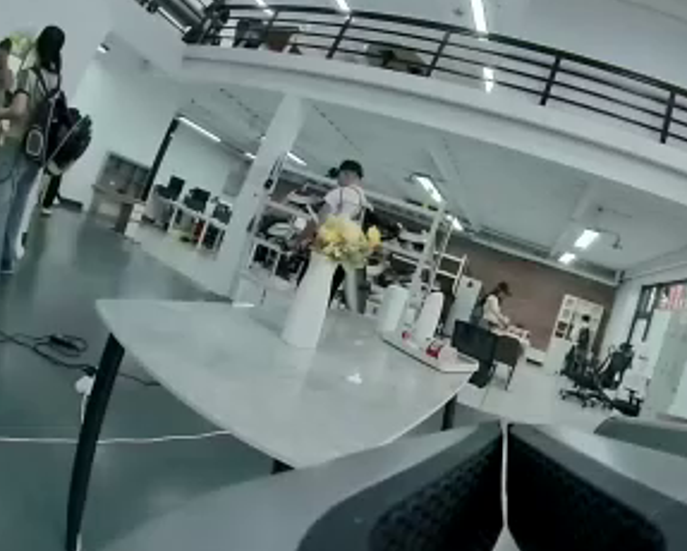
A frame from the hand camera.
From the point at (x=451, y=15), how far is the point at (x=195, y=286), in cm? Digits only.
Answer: 619.2
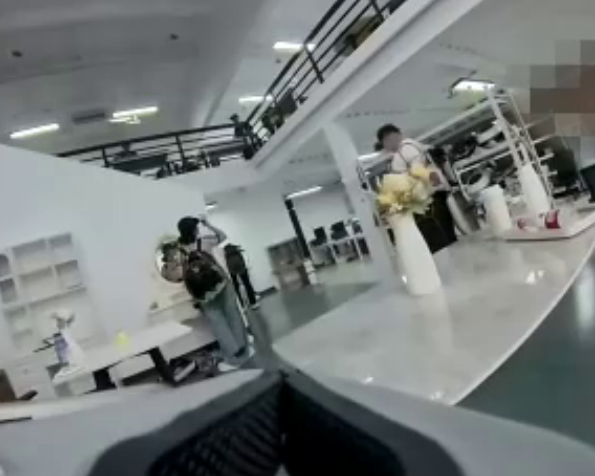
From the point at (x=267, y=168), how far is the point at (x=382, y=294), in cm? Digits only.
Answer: 529.8
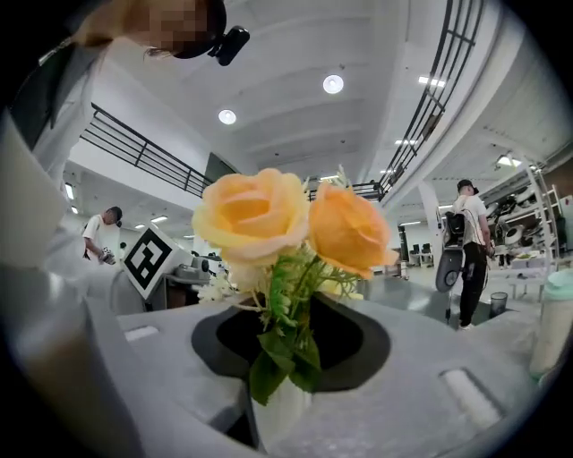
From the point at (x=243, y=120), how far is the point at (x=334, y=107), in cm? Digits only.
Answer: 353.3
